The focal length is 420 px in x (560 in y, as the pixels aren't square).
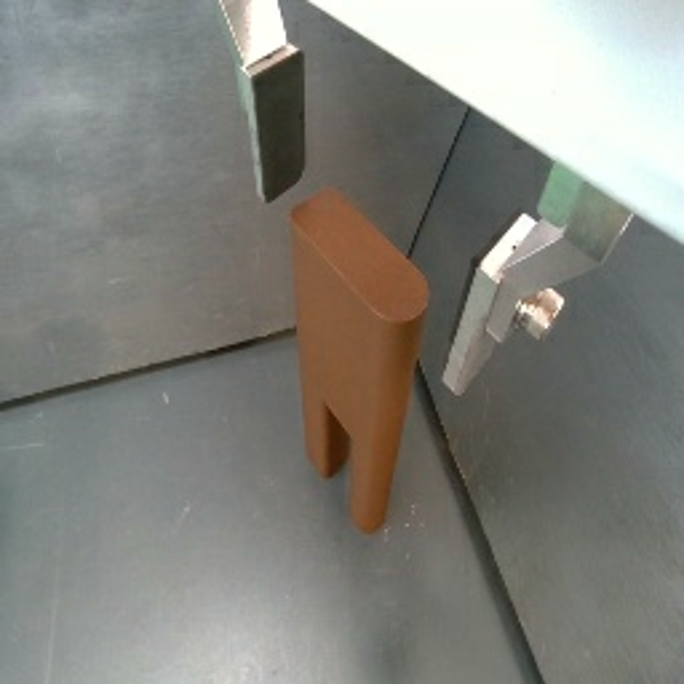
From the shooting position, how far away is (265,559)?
0.251 m

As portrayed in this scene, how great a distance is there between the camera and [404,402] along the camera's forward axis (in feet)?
0.581

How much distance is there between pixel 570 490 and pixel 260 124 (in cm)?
20.7

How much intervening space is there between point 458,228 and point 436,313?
5.2 cm

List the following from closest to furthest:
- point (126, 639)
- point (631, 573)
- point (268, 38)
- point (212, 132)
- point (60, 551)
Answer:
1. point (268, 38)
2. point (631, 573)
3. point (126, 639)
4. point (60, 551)
5. point (212, 132)

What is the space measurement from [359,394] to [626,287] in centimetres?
16.1

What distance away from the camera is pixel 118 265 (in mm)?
295

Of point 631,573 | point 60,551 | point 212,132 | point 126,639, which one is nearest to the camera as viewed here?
point 631,573

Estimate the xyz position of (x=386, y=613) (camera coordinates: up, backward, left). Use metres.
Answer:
(-0.115, -0.238, -0.030)

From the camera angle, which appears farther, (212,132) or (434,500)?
(212,132)

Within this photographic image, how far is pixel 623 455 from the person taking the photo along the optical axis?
21.1 centimetres

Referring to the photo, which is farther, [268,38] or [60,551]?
[60,551]

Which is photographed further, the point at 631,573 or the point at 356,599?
the point at 356,599

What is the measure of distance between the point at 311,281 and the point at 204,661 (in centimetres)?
16.8

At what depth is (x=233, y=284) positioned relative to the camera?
314 millimetres

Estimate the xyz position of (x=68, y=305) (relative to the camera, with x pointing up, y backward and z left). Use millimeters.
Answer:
(21, -292, 187)

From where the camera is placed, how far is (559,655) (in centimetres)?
20.9

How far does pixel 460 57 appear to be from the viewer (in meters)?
0.076

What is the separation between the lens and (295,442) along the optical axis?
0.289 meters

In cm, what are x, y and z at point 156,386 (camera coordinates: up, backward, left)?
(-2.3, -30.9, 13.2)

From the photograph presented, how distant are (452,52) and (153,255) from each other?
0.883 feet

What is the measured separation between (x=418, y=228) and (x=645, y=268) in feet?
0.519

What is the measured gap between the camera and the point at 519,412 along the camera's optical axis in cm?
25.0
